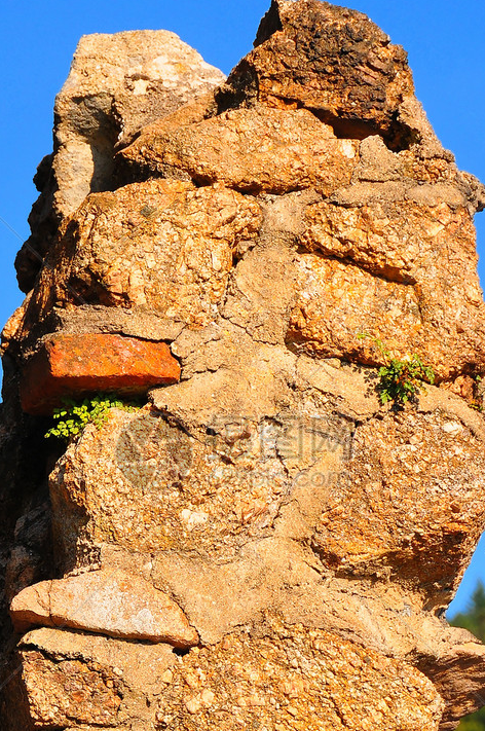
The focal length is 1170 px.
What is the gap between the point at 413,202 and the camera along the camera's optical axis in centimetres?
291

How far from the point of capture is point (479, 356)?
2.78m

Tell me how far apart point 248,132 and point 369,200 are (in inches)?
13.4

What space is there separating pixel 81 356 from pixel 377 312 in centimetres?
70

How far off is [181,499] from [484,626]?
71494 millimetres

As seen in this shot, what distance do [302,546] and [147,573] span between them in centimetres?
35

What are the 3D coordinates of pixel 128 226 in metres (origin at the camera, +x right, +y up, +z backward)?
(-0.26, 0.31, -2.69)

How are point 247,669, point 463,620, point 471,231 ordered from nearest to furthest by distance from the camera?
point 247,669 → point 471,231 → point 463,620

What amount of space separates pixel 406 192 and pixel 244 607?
1133mm

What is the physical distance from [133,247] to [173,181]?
0.73 ft

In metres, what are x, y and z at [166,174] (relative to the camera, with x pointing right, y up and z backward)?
(-0.18, 0.45, -2.80)

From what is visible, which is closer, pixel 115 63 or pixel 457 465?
pixel 457 465

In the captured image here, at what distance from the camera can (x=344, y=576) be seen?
98.7 inches

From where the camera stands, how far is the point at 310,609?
243 centimetres

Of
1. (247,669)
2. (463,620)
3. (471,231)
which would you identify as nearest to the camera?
(247,669)

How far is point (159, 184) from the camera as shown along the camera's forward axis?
2.77 m

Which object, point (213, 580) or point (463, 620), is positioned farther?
point (463, 620)

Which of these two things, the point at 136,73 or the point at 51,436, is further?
the point at 136,73

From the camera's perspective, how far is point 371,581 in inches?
99.9

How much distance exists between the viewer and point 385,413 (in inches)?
103

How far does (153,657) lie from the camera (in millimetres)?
2315

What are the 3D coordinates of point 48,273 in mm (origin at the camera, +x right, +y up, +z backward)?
(-469, 220, -2850)

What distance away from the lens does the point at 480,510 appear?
2.56 m
